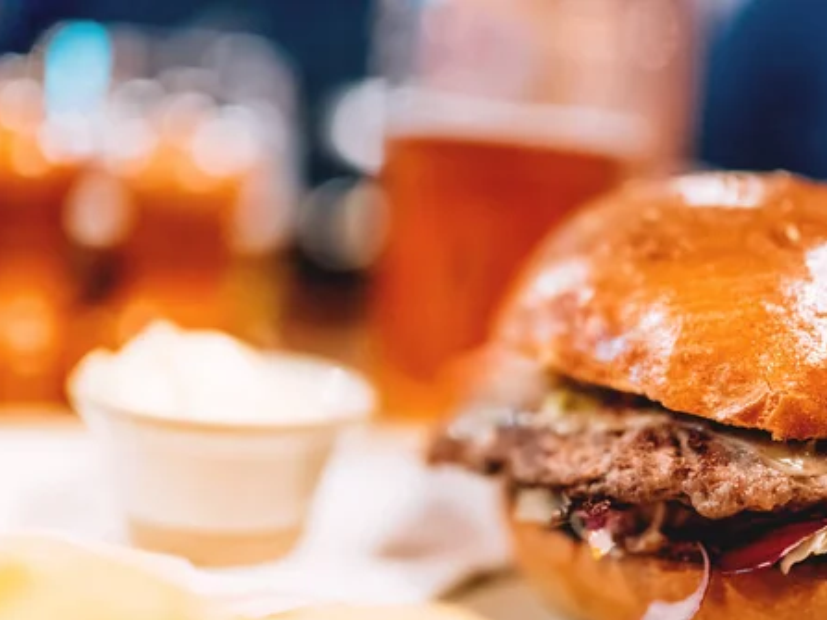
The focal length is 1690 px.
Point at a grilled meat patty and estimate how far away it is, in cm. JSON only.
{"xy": [676, 461], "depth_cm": 36.0}
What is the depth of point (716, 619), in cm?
36.4
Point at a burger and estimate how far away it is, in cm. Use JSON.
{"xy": [733, 422], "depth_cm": 35.4}
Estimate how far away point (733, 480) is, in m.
0.35
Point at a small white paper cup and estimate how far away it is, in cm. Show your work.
Pixel: (224, 465)
Opposite edges: (117, 491), (369, 413)
Size in the image = √((369 − 117)² + (491 − 413)²) = 264 px
Real size ≈ 6.3 cm
Depth = focal length × real size / size in the image = 1690 × 6.3 / 264 = 40.3 cm
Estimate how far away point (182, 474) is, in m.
0.40
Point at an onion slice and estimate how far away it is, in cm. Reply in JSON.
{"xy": [783, 543], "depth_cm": 35.8}
